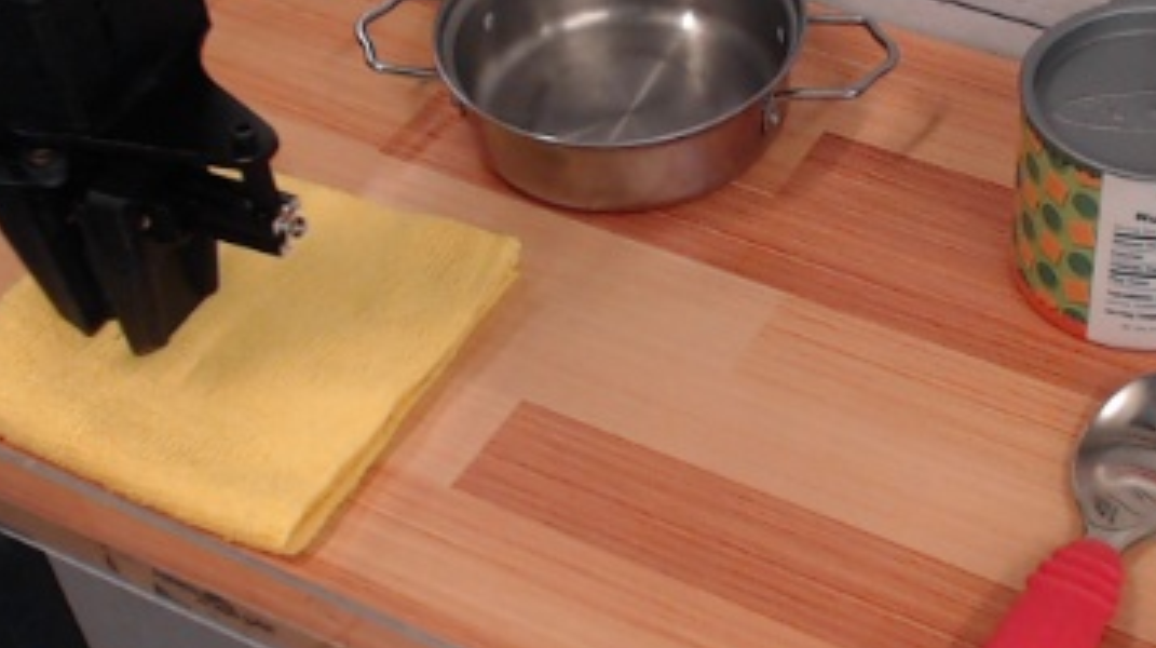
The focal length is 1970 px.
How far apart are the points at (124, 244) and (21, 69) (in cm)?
4.5
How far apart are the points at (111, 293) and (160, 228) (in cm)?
5.1
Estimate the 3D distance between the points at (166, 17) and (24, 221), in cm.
5.7
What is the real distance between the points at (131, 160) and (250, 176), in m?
0.030
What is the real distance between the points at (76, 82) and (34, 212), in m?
0.046
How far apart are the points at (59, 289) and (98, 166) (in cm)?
3.9
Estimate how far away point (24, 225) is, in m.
0.440
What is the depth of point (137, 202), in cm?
42.0
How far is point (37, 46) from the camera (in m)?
0.397
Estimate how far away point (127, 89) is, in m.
0.421
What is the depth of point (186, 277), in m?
0.458
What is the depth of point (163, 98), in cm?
42.0
